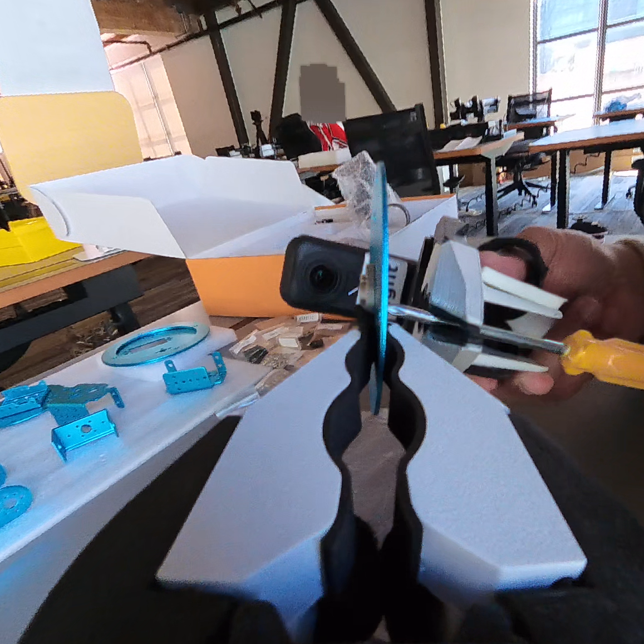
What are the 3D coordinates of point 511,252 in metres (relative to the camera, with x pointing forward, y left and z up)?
(0.204, -0.090, 0.031)

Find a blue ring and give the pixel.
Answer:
[156,343]

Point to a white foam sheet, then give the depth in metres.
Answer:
(38, 473), 0.387 metres

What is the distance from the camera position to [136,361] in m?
0.52

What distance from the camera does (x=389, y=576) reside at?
215 mm

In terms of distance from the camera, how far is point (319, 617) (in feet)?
0.67

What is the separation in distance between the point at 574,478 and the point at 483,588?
28 millimetres

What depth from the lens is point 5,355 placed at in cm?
184.0

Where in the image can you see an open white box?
(171,207)

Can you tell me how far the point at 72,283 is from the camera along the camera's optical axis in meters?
1.22

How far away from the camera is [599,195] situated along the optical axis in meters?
4.05

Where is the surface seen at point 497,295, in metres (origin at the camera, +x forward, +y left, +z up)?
(0.172, -0.071, 0.009)

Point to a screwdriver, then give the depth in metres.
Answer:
[639, 365], 0.153 metres

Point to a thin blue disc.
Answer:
(380, 277)

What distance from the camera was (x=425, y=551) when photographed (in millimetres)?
65

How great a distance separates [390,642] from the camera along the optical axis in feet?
0.61
